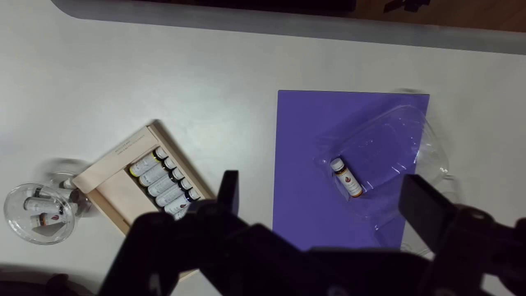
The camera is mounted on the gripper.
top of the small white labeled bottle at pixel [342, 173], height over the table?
40 millimeters
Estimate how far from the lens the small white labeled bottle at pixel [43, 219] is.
546 millimeters
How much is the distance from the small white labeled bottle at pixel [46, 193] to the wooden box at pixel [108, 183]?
97 millimeters
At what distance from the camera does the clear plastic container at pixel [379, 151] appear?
547 millimeters
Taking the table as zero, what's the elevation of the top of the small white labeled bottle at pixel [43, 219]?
54 millimeters
